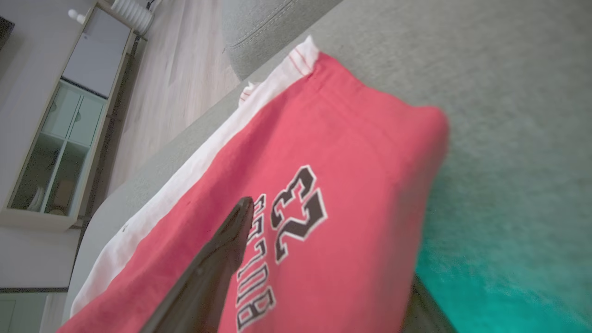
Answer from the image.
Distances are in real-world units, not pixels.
Question: Could you work out the distance between the point at 70,189 and the point at 55,304?
Answer: 0.99 m.

Question: Does the camera see the point at 178,121 from a shorter distance than the point at 131,28?
Answer: Yes.

Question: what is distance between the point at 170,33 and the point at 131,28
Answer: 0.78 m.

Question: At what distance from the camera does the point at 120,84 appear?
Answer: 2.26 m.

Question: How far back from the lens is the point at 75,200?
Answer: 1.50 m.

Question: i need the depth for the point at 170,33
Answer: 1.78 m.

Question: Check whether the distance from the camera to the point at 55,304 exceeds 1 m.
Answer: Yes.

Question: Depth of the point at 70,189 from the viewer?
Answer: 1.58 m.

